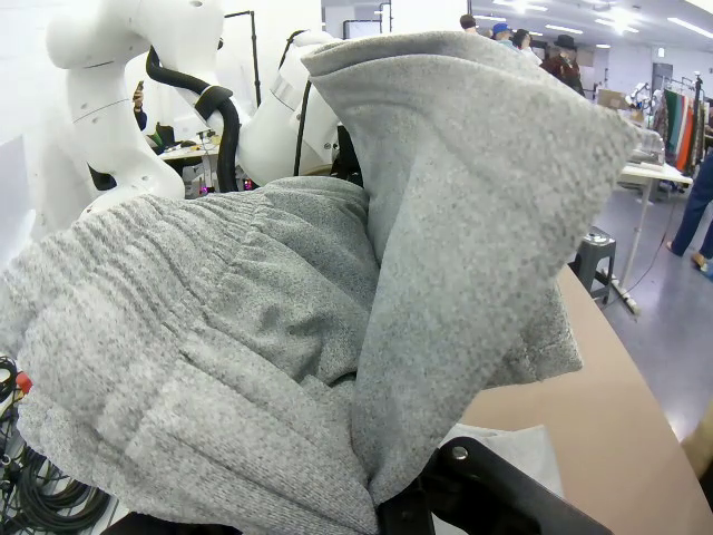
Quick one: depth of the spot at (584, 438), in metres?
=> The spot at (584, 438) sits about 0.44 m away.
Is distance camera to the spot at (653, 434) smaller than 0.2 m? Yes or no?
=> no
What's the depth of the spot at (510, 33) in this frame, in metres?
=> Roughly 3.20 m.
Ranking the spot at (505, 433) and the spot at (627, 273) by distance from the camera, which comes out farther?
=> The spot at (627, 273) sits farther back.
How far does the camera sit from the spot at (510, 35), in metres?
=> About 3.22 m from the camera.
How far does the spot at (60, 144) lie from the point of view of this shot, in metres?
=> It's 2.40 m away.
